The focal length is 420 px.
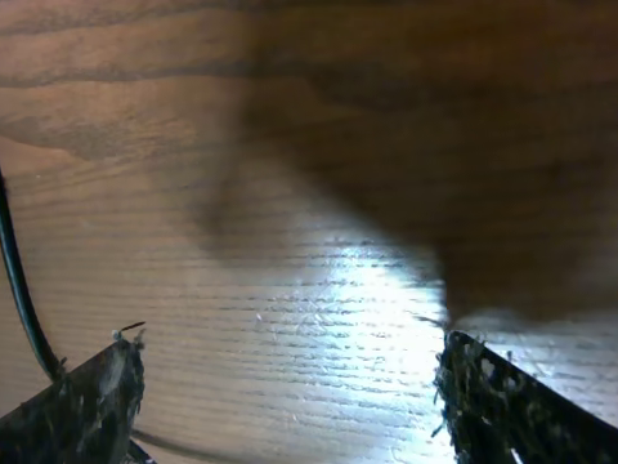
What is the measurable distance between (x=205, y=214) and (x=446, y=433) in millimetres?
91

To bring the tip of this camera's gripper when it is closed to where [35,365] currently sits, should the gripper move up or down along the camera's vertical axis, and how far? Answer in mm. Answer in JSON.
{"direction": "down", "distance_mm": 21}

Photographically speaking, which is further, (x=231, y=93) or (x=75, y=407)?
(x=231, y=93)

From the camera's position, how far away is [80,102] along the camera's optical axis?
0.387 feet

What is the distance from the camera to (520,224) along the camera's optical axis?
96mm

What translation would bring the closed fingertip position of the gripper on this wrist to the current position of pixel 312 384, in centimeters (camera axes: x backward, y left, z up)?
(-3.2, -0.8, -1.2)

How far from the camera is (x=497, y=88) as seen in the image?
88 millimetres

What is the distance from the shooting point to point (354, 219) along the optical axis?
0.348ft

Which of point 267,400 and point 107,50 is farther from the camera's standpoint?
point 267,400

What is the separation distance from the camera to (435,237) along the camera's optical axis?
102 mm

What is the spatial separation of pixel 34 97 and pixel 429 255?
125 mm

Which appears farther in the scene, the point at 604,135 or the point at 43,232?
the point at 43,232

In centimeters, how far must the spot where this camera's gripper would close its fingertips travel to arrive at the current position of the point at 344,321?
2.9

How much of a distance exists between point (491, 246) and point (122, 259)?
0.11 metres

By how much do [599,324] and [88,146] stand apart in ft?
0.47

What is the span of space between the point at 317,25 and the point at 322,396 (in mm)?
102

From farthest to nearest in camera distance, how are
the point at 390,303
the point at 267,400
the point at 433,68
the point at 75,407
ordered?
the point at 267,400 → the point at 390,303 → the point at 433,68 → the point at 75,407

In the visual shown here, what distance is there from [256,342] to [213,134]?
0.06 metres

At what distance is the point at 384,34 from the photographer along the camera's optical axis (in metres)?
0.09

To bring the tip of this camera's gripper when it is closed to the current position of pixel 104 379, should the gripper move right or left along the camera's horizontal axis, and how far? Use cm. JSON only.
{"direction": "left", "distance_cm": 3.1}

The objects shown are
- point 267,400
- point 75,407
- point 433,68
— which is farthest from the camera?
point 267,400

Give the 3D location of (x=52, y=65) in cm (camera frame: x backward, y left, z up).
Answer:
(-11.7, 7.6, 4.9)

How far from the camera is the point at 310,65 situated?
97 millimetres

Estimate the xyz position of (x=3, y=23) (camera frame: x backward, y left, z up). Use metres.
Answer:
(-0.117, 0.091, 0.062)

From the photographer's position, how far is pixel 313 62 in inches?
3.81

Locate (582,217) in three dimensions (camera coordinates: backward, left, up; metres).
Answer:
(-0.092, -0.057, 0.003)

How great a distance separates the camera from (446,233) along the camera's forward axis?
10.1 cm
